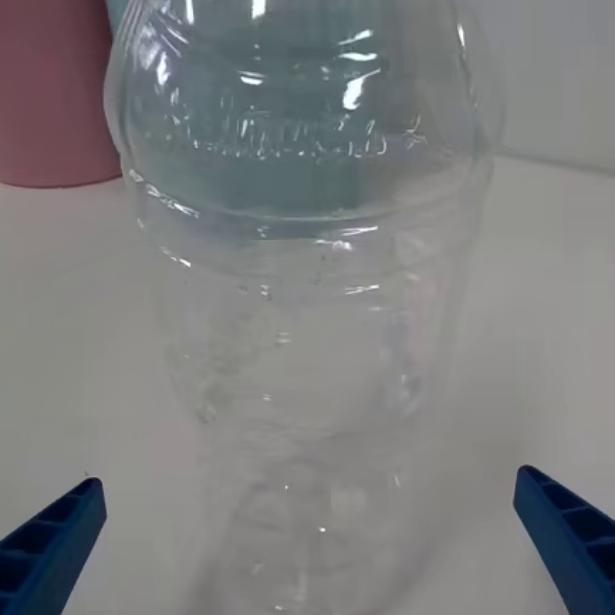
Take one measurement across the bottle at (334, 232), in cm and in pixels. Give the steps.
True size ≈ 21.1 cm
Opposite edges: (158, 277), (482, 196)
Size in the image = √((482 - 158)² + (277 - 196)²) = 334 px
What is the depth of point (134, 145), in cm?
38.3
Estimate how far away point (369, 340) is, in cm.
26.1
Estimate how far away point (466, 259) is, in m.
0.317
